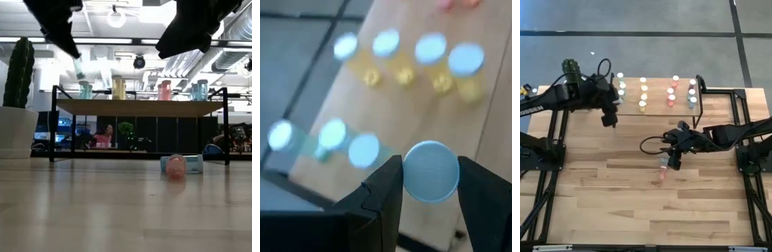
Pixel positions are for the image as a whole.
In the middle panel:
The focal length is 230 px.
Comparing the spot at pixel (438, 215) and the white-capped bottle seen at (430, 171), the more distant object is the spot at pixel (438, 215).
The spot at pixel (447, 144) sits 0.212 meters from the camera.
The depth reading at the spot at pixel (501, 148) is 0.322 meters.
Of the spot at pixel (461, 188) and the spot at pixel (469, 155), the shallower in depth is the spot at pixel (461, 188).
